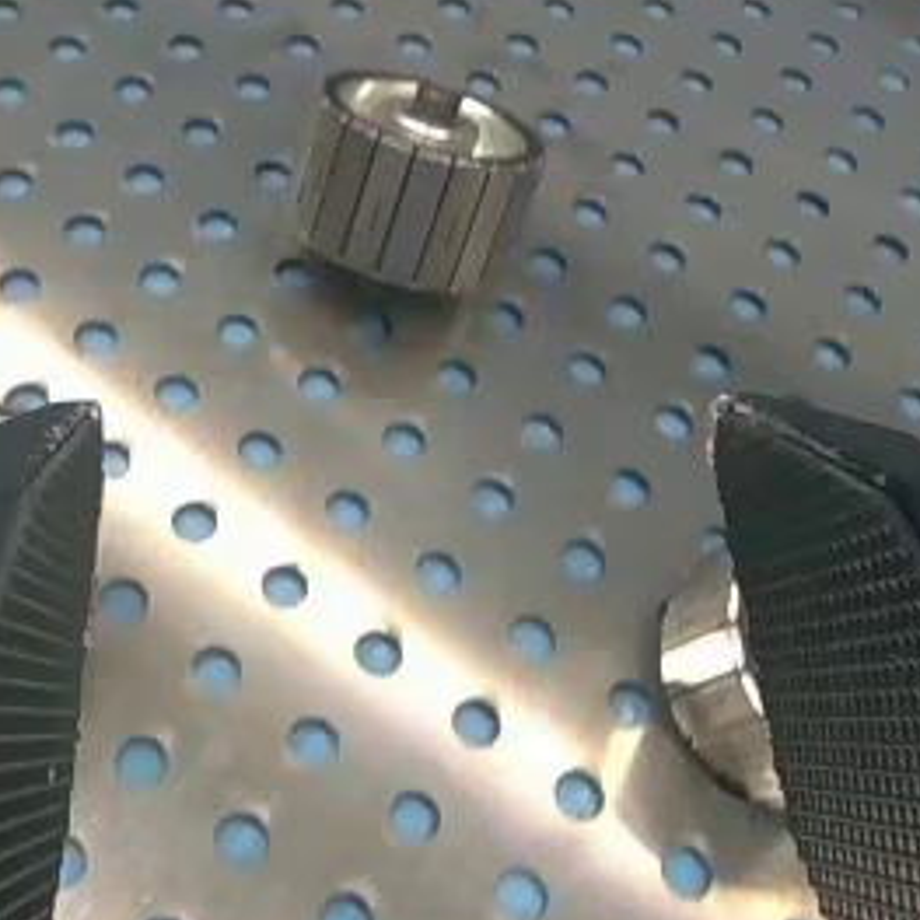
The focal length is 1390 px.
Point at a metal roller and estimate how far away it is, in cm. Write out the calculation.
Location: (421, 173)
Opposite edges: (307, 152), (518, 218)
Apparent size = sqrt((518 - 307)**2 + (218 - 152)**2) = 221 px
True size ~ 3.5 cm
Depth = focal length * true size / apparent size = 1390 * 3.5 / 221 = 22.0 cm
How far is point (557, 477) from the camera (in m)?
0.215
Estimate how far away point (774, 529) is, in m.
0.092
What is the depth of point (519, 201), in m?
0.220
